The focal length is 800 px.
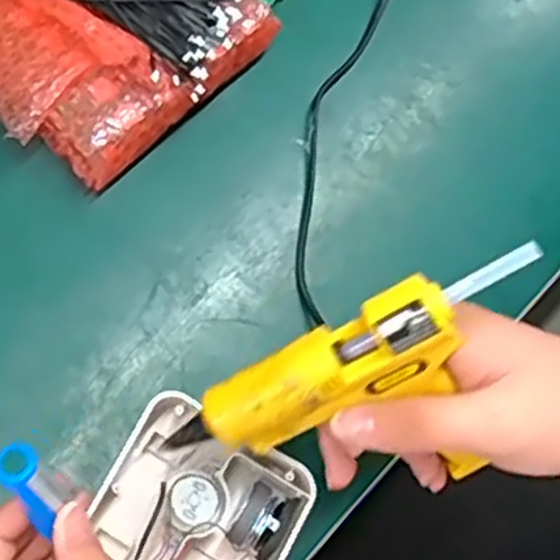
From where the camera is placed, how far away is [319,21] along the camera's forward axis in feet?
1.856

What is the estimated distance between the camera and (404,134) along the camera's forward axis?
551 millimetres

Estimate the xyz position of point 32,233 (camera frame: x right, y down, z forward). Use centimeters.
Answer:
(-15.4, -2.9, 47.8)

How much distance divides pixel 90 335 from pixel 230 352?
85 millimetres

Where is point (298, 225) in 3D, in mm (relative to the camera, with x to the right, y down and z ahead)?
(10, -35, 517)

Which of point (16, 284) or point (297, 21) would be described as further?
point (297, 21)

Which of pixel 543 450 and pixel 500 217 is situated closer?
pixel 543 450

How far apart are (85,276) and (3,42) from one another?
15.6cm

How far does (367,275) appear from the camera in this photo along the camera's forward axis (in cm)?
51.4

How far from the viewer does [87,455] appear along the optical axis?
449 millimetres

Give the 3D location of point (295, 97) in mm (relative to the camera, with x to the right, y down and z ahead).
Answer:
(8, -124, 552)

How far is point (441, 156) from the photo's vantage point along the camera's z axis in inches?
21.73

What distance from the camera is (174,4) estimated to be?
48.2 centimetres

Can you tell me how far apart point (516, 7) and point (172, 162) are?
0.269 metres

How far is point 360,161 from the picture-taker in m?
0.540

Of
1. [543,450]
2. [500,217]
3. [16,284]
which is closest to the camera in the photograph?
[543,450]

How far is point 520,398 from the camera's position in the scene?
0.365 metres

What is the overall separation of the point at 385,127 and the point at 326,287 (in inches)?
4.80

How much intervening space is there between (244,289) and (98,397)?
111mm

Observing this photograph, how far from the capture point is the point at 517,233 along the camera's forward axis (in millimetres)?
549

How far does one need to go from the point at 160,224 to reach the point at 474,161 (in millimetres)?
212

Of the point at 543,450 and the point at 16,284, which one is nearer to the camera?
the point at 543,450

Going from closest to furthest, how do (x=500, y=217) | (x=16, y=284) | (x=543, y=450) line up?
1. (x=543, y=450)
2. (x=16, y=284)
3. (x=500, y=217)
